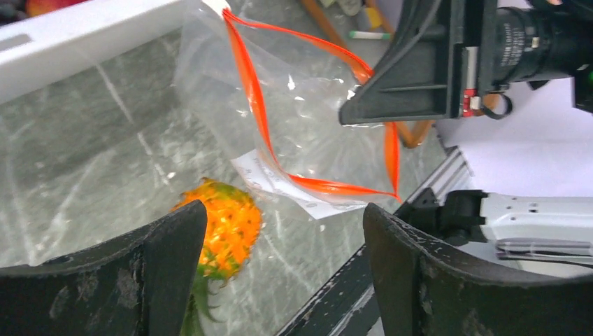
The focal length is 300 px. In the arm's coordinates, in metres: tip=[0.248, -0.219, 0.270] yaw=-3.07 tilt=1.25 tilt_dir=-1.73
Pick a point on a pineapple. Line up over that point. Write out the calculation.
Pineapple: at (233, 213)
Spot straight below the gripper: (167, 235)
Error right in the image ≈ 0.044 m
Error up in the image ≈ 0.020 m
Image right, in the arm's axes = (cos(yaw), sin(yaw)) = (cos(-3.07), sin(-3.07)) = (-0.997, -0.072)
Image up, in the arm's axes = (-sin(yaw), cos(yaw)) = (0.072, -0.997)
Move = error right × image right + error up × image up = 0.044 × (-0.997, -0.072) + 0.020 × (0.072, -0.997) = (-0.042, -0.023) m
Target = tip + move = (0.248, -0.219) + (-0.042, -0.023) = (0.206, -0.242) m
Length of the move = √((-0.042)² + (-0.023)²) = 0.048 m
Lined up to begin with (within 0.02 m)? 0.048 ≥ 0.02, so no
